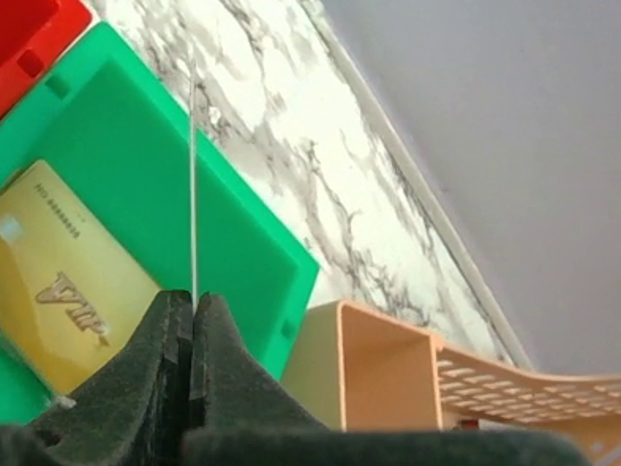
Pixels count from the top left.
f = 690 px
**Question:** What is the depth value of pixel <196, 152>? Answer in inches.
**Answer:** 8.9

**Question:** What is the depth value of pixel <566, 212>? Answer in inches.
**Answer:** 20.3

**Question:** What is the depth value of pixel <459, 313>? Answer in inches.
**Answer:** 20.3

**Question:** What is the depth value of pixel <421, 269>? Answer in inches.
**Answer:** 19.3

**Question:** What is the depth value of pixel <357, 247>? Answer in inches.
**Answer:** 17.2

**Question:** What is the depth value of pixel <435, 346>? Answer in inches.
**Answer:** 11.5

